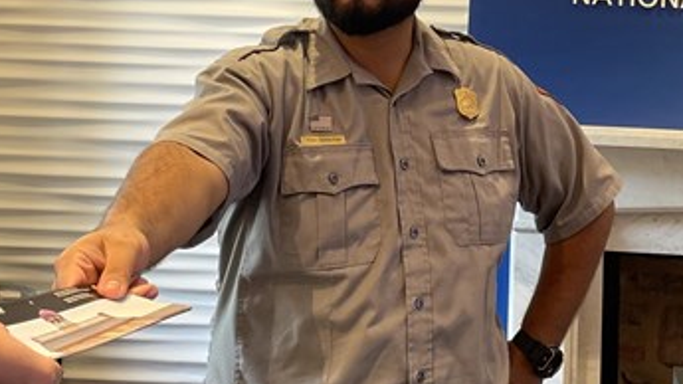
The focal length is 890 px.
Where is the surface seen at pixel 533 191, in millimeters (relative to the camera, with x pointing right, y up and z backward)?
(411, 2, -1890)

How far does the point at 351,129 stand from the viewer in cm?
161

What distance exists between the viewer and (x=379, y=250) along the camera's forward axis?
1.57 metres

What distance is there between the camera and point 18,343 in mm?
750

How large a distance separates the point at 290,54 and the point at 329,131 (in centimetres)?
17

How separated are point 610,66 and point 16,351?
2603mm

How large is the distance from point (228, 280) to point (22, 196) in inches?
79.3

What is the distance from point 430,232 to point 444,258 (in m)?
0.05

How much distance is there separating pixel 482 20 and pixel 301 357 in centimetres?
186

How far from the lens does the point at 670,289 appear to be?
3.48 metres

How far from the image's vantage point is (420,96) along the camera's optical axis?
1690 mm

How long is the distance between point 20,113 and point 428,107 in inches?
84.2

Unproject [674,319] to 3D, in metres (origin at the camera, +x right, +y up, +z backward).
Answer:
(1.32, -0.51, -3.48)

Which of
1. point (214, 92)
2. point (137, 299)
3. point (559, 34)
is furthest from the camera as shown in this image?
point (559, 34)

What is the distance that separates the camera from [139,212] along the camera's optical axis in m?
1.23

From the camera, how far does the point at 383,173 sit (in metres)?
1.62

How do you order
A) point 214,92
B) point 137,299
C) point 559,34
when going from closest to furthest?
point 137,299 → point 214,92 → point 559,34

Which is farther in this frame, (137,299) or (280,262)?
(280,262)

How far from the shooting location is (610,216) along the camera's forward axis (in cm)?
197

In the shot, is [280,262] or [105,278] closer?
[105,278]

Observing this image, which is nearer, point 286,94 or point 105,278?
point 105,278

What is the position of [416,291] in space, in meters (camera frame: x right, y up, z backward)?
(0.13, -0.18, -1.57)

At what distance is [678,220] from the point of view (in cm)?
297
